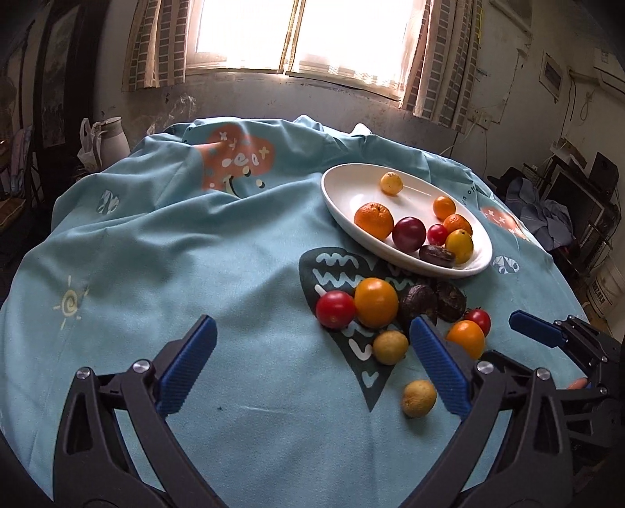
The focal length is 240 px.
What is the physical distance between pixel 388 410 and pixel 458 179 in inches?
19.16

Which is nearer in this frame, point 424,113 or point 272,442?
point 272,442

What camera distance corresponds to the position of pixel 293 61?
785 millimetres

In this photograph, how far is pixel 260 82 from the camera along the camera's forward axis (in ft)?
2.832

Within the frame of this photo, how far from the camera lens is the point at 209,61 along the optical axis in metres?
0.774

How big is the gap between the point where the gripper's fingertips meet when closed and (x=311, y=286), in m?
0.066

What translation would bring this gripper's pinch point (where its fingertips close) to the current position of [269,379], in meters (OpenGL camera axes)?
(-0.028, -0.052, -0.008)

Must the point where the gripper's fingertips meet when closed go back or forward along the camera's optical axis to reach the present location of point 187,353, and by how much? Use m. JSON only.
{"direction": "back", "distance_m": 0.052}

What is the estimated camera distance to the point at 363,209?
0.251 meters

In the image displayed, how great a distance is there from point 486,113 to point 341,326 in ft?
4.615

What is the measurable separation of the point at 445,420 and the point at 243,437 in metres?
0.144

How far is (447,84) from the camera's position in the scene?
2.279ft

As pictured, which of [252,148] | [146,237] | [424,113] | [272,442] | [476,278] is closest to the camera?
[272,442]

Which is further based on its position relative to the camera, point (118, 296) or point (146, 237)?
point (146, 237)

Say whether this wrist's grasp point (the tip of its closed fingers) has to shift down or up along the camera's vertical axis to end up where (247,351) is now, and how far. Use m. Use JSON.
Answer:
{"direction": "down", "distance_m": 0.037}

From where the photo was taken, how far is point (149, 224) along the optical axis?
7.23 inches

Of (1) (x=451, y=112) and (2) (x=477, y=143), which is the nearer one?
(1) (x=451, y=112)

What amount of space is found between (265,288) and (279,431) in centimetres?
10.8

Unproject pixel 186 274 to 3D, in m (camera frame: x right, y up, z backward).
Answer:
(-0.107, -0.022, -0.183)

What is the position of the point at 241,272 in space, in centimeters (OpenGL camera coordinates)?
(-6.1, -2.1, -19.9)

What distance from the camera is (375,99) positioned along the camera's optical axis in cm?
92.3

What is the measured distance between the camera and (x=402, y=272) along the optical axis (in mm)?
240

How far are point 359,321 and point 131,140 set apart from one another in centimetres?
142.1

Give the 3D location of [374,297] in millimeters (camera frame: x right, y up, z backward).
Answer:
(47, -38, -175)

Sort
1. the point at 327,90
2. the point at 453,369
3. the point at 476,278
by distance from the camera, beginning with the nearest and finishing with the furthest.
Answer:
1. the point at 453,369
2. the point at 476,278
3. the point at 327,90

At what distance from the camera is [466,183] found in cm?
44.3
